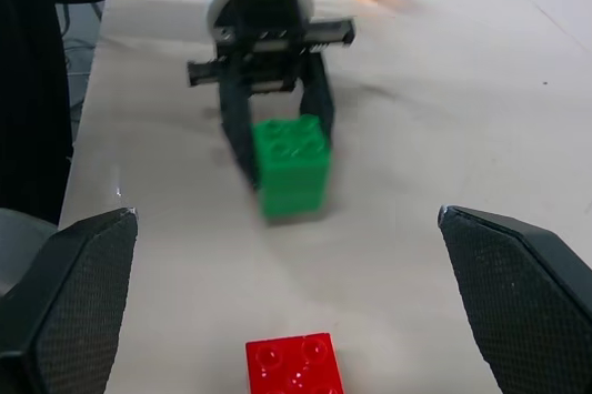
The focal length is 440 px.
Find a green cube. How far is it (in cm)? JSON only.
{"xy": [293, 157], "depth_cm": 19.8}
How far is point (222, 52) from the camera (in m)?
0.242
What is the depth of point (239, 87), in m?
0.233
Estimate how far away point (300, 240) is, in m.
0.221
